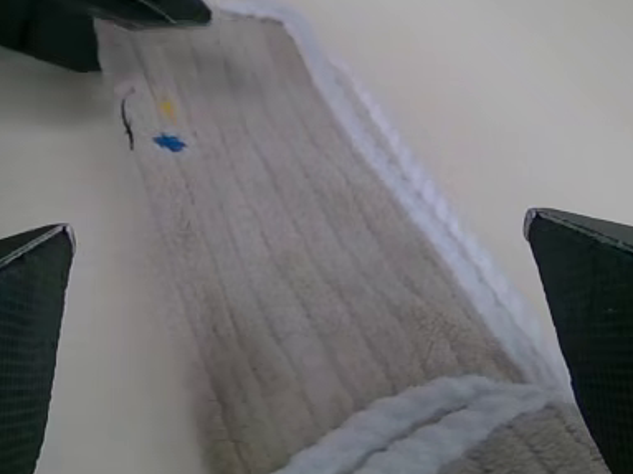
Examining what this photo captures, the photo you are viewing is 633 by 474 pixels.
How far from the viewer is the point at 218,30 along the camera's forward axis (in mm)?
286

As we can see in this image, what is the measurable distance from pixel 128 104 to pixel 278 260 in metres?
0.09

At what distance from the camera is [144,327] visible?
0.18m

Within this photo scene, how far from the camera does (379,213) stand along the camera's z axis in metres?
0.23

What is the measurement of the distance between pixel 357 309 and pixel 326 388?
2.9 cm

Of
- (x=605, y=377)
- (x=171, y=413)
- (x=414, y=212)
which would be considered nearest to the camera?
(x=605, y=377)

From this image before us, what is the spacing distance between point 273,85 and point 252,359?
0.13m

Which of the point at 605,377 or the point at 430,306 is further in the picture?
the point at 430,306

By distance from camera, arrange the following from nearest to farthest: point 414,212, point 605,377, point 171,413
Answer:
1. point 605,377
2. point 171,413
3. point 414,212

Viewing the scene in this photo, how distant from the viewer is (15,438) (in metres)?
0.07

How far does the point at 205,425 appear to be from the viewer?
0.17 metres

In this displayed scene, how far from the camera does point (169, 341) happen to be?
0.587 ft

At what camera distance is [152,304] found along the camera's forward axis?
0.19 m

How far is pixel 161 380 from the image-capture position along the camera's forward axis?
0.17 metres

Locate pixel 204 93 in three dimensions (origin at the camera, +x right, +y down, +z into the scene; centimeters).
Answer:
(-4.4, -5.7, 25.3)

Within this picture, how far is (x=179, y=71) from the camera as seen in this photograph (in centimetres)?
25.9

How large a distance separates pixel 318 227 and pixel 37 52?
0.13m

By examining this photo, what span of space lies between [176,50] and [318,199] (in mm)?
99

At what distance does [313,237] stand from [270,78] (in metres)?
0.09

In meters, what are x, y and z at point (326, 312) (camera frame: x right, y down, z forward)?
(0.002, 0.022, 0.192)

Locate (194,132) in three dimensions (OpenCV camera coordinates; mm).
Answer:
(-45, -39, 237)

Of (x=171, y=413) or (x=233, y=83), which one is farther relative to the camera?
(x=233, y=83)
